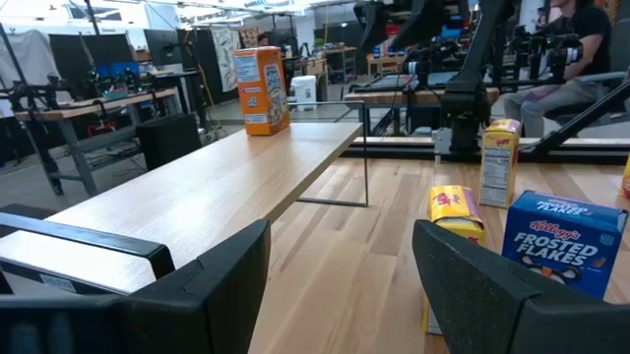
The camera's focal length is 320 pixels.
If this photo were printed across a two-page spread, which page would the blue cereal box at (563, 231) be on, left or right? Right.
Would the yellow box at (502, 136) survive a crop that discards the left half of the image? Yes.
